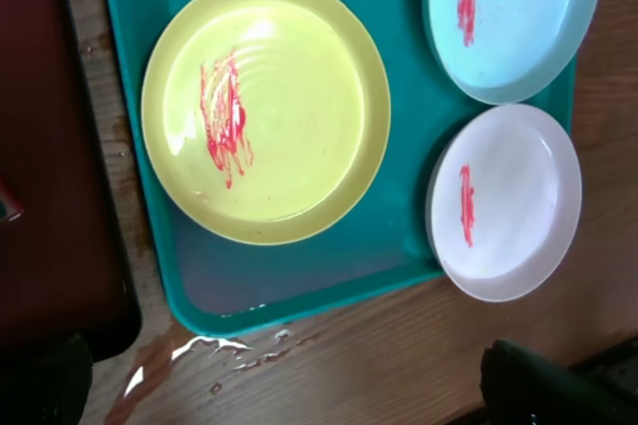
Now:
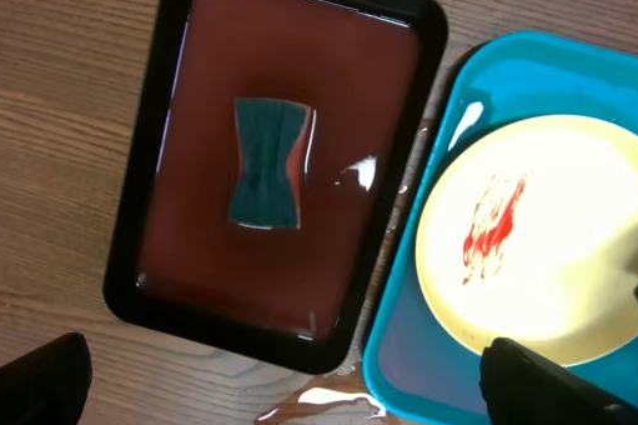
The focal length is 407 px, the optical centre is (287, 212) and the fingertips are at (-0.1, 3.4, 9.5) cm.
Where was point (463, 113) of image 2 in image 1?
[133, 11]
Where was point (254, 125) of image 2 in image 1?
out of view
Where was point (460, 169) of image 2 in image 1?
[161, 72]
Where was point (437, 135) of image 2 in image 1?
[118, 48]
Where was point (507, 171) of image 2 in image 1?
[212, 56]
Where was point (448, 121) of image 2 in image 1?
[122, 28]
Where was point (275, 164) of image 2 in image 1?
out of view
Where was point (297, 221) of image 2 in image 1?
[7, 209]
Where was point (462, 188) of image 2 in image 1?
[177, 93]
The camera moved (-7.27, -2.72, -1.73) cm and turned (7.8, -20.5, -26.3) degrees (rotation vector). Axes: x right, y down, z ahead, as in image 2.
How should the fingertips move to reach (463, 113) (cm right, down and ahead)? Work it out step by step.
In image 1: (133, 11)
Lens distortion: small
Corrected for the turn = (133, 11) rotated by (-7.8, 20.5, 26.3) degrees = (367, 68)
Disparity in x = 367 − 463 = -96 px
Pixels from centre = 367 − 287 = 80 px
Depth = (focal length × move right − pixels from centre × move ahead) / disparity = (407 × (-7.27) − 80 × (-1.73)) / (-96) = (-2958.89 − (-138.4)) / (-96) = -2820.49 / (-96) = 29.4 cm
Right of the camera = (x − centre x) × depth / focal length = (463 − 287) × 29.4 / 407 = 12.7 cm
Down from the camera = (y − centre y) × depth / focal length = (113 − 212) × 29.4 / 407 = -7.2 cm
Offset = (right, down, depth) − fingertips = (12.7, -7.2, 29.4) − (-0.1, 3.4, 9.5) = (12.8, -10.6, 19.9) cm
If I closed now, would that point be between the fingertips? no
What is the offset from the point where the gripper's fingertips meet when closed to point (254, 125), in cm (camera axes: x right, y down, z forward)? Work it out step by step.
In image 1: out of view, so can't triangulate
Depth by eye ≈ 28.5 cm
Right of the camera = (x − centre x) × depth / focal length = (254 − 287) × 28.5 / 407 = -2.3 cm
Down from the camera = (y − centre y) × depth / focal length = (125 − 212) × 28.5 / 407 = -6.1 cm
Offset = (right, down, depth) − fingertips = (-2.3, -6.1, 28.5) − (-0.1, 3.4, 9.5) = (-2.2, -9.5, 19.0) cm
If I closed now, would that point be between the fingertips? no
